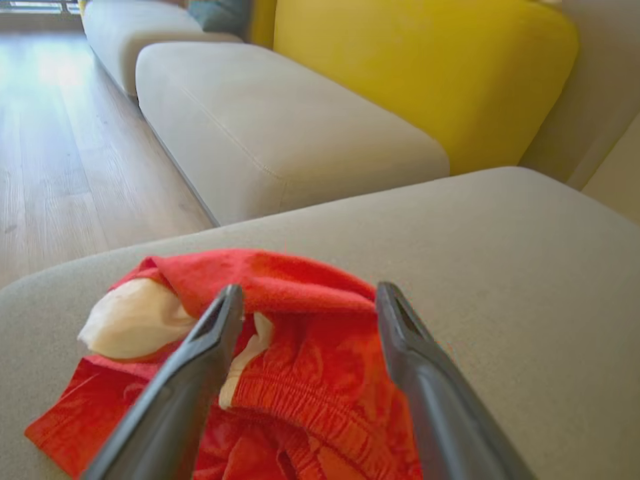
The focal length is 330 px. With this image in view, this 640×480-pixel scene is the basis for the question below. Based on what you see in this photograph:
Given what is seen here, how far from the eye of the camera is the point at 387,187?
2.434 ft

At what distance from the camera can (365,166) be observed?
0.70 m

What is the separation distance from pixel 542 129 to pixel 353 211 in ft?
2.39

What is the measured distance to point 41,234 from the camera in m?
0.83

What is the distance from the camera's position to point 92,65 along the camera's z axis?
179.1cm

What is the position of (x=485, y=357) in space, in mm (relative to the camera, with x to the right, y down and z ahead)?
(168, 120, 342)

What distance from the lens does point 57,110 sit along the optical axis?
1.33 meters

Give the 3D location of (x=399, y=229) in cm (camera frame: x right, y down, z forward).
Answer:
(12.0, -1.5, 50.5)

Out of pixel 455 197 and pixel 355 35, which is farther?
pixel 355 35

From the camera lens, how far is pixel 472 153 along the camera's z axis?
33.96 inches

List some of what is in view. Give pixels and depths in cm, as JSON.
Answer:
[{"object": "clothing", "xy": [293, 386], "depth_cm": 17.4}, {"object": "seat", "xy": [513, 280], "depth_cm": 45.4}]

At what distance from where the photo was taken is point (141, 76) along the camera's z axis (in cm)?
118.2

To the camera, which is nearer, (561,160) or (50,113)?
(561,160)

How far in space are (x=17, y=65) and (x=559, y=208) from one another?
245.7 cm

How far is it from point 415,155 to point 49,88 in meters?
1.75

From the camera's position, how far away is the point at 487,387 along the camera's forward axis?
0.32 m

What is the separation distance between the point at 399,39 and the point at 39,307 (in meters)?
0.99

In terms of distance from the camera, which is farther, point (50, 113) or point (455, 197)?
point (50, 113)
